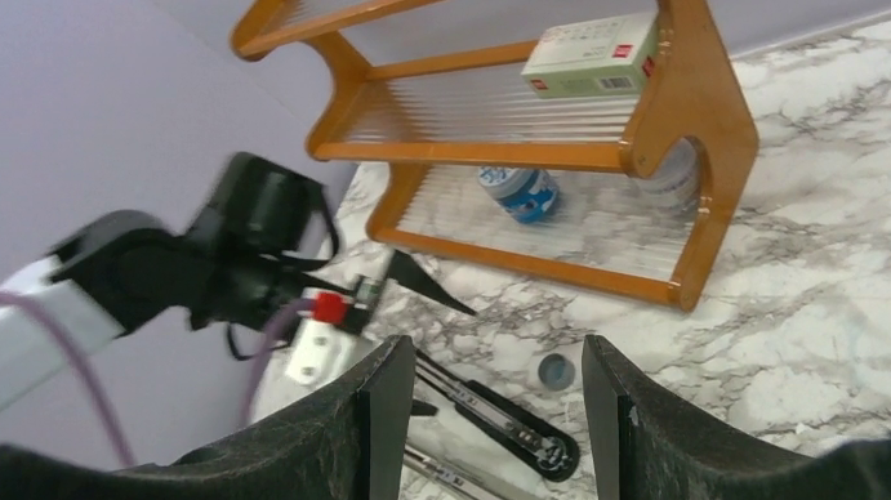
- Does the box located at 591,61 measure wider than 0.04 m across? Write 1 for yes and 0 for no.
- 1
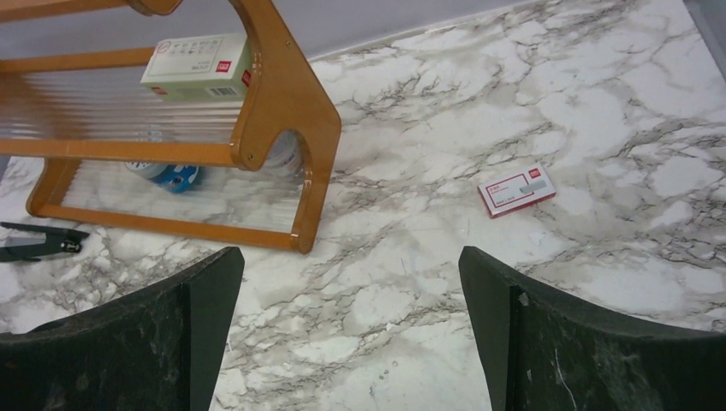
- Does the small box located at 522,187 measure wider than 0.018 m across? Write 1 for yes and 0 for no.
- 1
